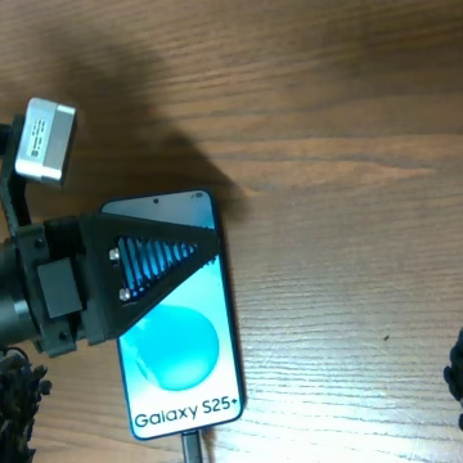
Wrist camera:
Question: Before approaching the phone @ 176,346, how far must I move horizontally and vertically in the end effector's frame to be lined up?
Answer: left by 35 mm; down by 120 mm

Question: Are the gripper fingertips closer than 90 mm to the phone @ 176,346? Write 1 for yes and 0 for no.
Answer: 0

